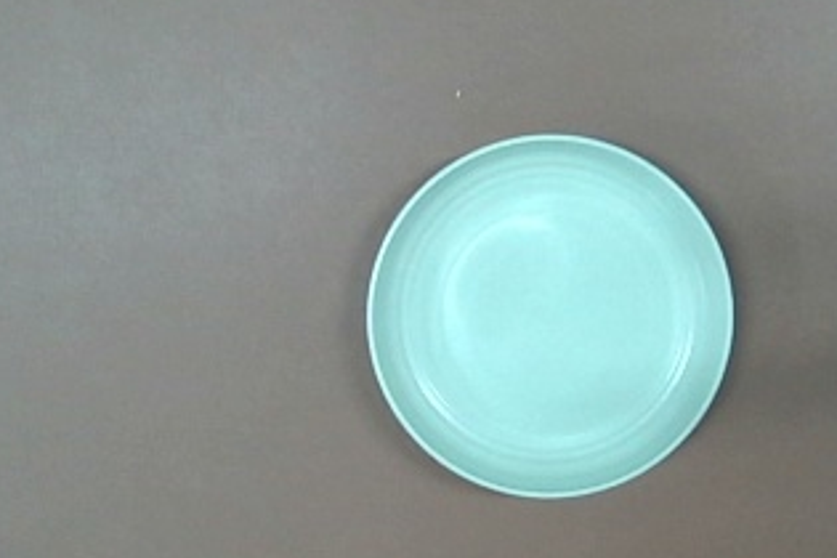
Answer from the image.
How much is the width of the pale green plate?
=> 7.4 inches
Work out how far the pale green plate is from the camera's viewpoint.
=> 21.3 inches
